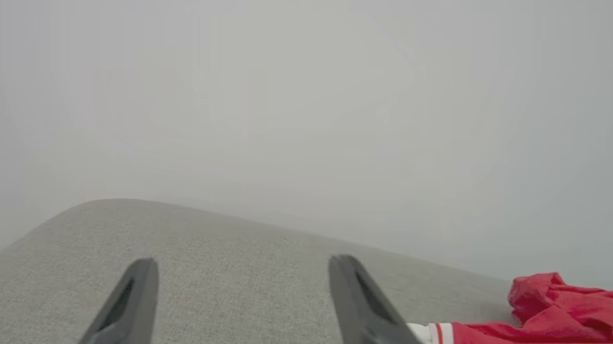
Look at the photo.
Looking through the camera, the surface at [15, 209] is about 70 centimetres away.
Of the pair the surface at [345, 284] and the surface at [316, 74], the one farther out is the surface at [316, 74].
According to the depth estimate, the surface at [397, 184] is 66 centimetres from the camera.
